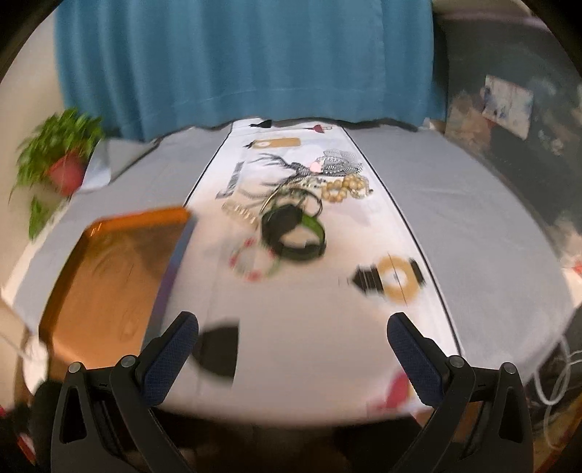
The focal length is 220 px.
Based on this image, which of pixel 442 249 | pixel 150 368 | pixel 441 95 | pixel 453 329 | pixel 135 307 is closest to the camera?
pixel 150 368

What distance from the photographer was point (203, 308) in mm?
200

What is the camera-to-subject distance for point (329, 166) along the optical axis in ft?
1.246

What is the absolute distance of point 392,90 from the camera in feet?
1.506

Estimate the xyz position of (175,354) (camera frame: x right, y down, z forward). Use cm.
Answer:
(-5.0, 4.6, 7.9)

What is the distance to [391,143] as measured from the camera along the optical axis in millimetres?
462

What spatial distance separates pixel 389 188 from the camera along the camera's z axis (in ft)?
1.059

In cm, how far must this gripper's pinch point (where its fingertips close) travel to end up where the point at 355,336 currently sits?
7.9

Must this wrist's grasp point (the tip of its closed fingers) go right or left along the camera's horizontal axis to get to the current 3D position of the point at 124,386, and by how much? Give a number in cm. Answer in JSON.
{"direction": "left", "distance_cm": 5.7}

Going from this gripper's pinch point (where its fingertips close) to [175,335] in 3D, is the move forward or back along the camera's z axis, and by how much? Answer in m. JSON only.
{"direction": "back", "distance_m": 0.047}

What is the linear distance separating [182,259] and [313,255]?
15.3cm

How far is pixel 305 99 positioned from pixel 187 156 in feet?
1.105

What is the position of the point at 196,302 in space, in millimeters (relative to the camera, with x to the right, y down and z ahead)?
(-94, 56, 204)

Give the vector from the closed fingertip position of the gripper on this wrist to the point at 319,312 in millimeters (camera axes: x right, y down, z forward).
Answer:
(23, 22, 63)

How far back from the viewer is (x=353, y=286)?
20.8cm

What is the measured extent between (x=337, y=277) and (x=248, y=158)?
323 mm

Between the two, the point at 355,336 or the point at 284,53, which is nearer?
the point at 355,336

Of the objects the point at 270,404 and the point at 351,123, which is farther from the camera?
the point at 351,123

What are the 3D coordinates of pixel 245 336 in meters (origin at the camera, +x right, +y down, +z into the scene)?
(-0.040, 0.078, 0.179)

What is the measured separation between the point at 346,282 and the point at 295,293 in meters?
0.050

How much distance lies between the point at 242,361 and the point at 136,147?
674 millimetres

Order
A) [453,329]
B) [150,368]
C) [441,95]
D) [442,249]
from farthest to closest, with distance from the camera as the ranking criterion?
[441,95]
[442,249]
[453,329]
[150,368]

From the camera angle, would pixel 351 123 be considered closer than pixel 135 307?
No

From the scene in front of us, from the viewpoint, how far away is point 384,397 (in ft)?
0.438

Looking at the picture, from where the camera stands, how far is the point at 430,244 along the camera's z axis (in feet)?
0.779

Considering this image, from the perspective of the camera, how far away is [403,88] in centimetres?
45.0

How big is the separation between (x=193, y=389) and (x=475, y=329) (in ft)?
0.876
